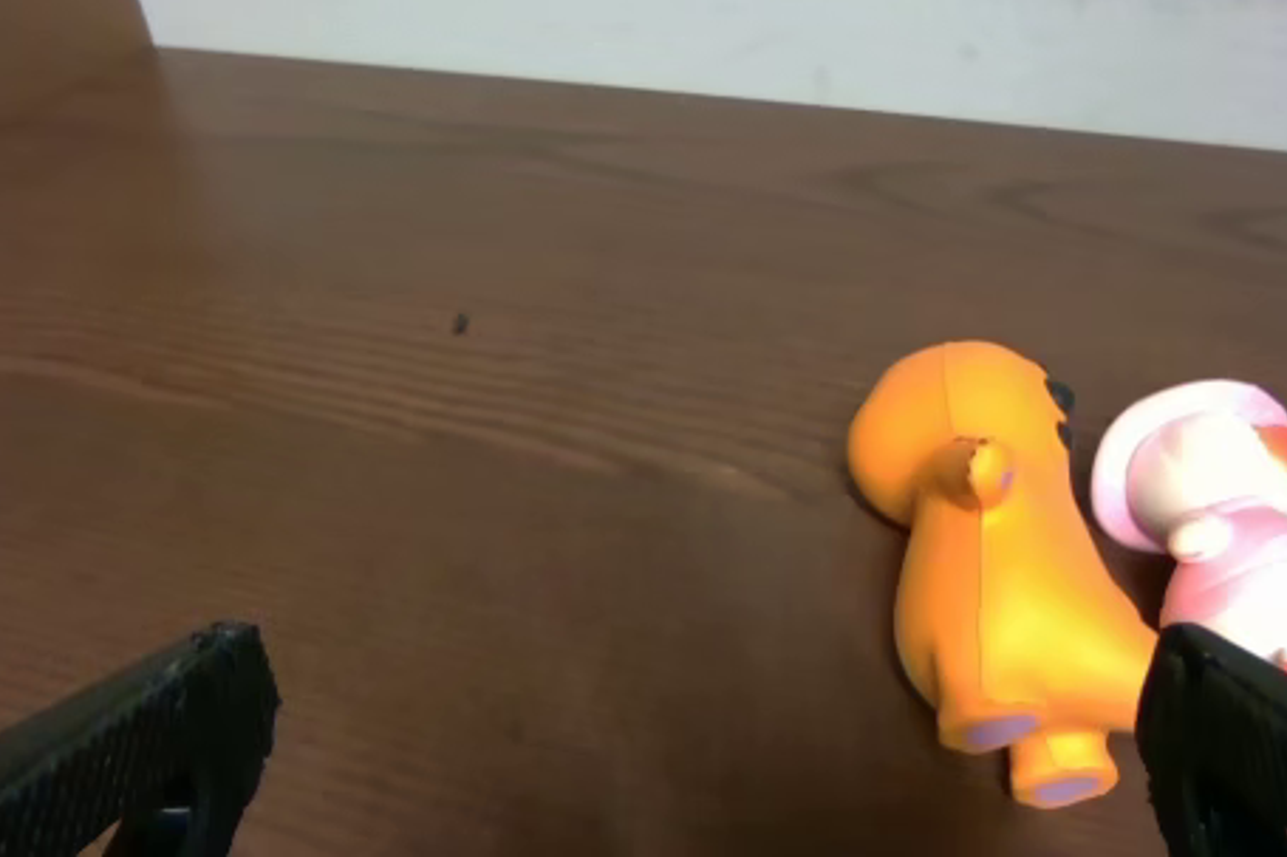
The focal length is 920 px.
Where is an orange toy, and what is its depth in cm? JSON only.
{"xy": [1028, 643], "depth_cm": 22.3}
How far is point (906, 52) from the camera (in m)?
0.571
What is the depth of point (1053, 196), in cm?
50.8
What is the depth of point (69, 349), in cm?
38.9
